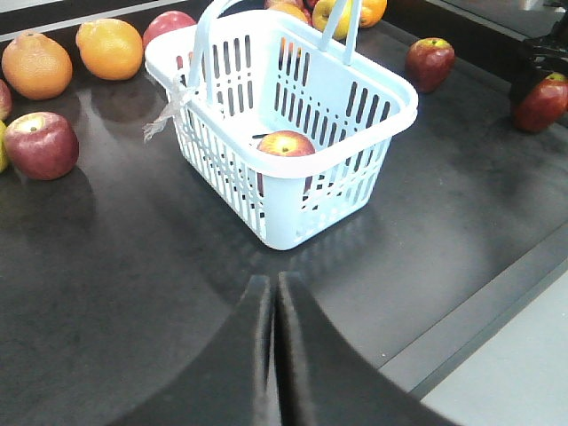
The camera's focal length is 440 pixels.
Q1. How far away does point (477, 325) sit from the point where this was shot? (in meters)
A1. 0.391 m.

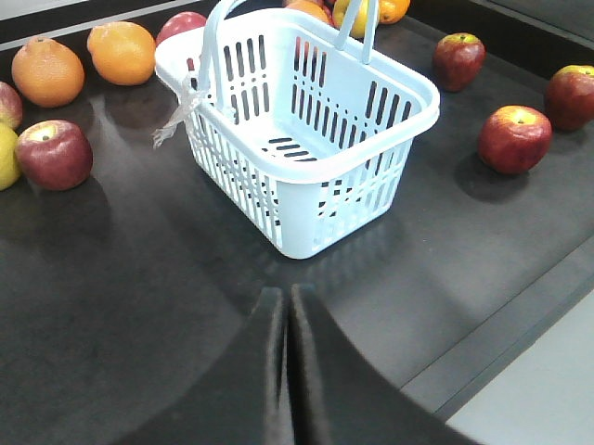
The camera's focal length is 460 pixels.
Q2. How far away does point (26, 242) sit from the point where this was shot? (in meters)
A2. 0.497 m.

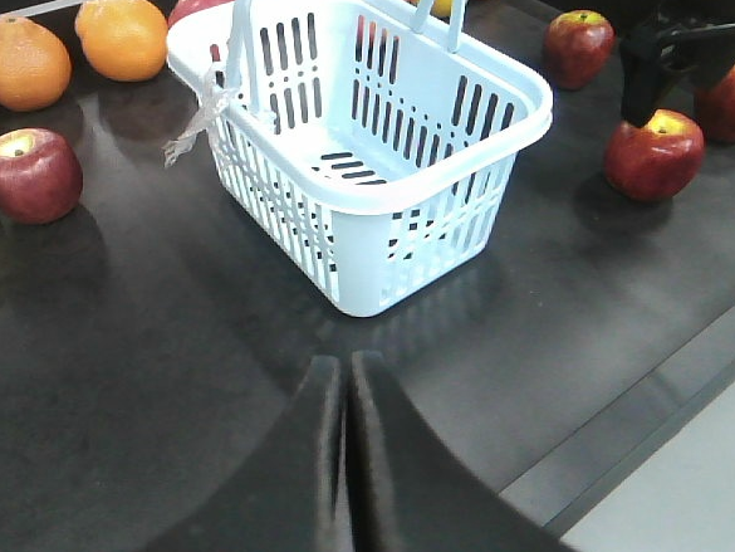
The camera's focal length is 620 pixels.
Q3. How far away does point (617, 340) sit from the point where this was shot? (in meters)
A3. 0.468 m.

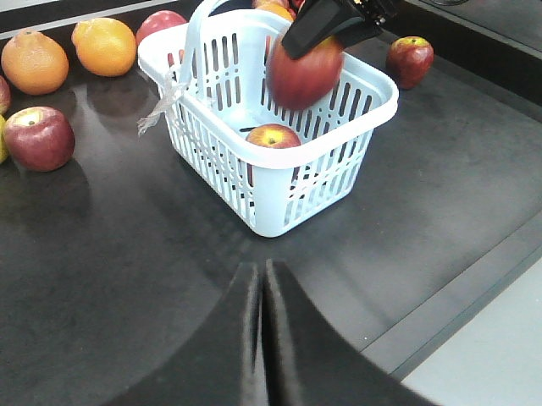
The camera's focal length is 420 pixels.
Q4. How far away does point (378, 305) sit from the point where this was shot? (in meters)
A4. 0.420 m.

